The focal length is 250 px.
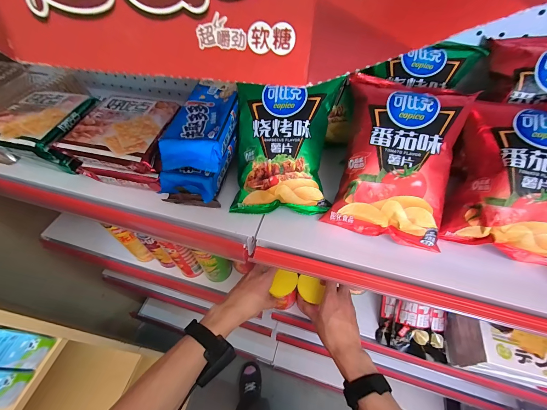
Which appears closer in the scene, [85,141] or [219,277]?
[85,141]

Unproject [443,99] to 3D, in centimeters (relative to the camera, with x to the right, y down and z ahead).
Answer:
(18.7, -11.6, 27.9)

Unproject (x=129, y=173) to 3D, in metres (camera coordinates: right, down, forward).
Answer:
(-0.197, -0.043, 0.344)

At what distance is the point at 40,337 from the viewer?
0.43 meters

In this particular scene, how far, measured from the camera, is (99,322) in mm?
1114

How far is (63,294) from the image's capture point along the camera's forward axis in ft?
3.29

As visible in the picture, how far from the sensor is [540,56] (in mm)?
285

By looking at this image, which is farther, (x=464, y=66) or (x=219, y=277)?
(x=219, y=277)

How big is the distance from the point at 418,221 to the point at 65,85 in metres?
0.65

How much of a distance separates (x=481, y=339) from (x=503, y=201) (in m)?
0.30

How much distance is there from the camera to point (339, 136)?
38.7cm

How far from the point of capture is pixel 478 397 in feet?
2.33

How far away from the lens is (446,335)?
20.51 inches

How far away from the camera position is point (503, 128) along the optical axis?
275 millimetres

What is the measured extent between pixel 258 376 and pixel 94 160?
3.795 ft

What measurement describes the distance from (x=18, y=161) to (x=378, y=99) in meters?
0.58

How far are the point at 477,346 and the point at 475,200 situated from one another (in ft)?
1.01

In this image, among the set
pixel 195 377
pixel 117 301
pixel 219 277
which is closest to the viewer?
pixel 195 377

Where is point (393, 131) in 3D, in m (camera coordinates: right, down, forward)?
(0.135, -0.082, 0.283)

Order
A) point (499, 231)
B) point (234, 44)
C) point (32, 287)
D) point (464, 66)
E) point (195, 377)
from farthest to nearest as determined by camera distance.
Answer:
point (32, 287) → point (195, 377) → point (464, 66) → point (499, 231) → point (234, 44)

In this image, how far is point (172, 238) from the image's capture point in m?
0.73

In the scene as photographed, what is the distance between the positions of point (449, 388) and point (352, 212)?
82.2 centimetres
